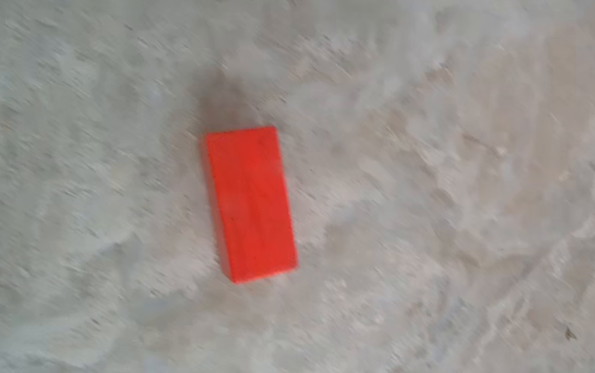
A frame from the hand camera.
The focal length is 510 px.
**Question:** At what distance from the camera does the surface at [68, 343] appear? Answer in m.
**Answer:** 0.235 m

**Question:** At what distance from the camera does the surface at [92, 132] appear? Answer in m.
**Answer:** 0.238 m

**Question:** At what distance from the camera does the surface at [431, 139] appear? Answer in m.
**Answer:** 0.282 m

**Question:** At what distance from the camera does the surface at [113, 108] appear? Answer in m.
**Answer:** 0.240 m

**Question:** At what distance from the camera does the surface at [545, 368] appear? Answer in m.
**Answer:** 0.307 m

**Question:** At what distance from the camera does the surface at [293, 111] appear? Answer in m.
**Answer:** 0.261 m

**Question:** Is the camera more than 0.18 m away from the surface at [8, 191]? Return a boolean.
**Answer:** true

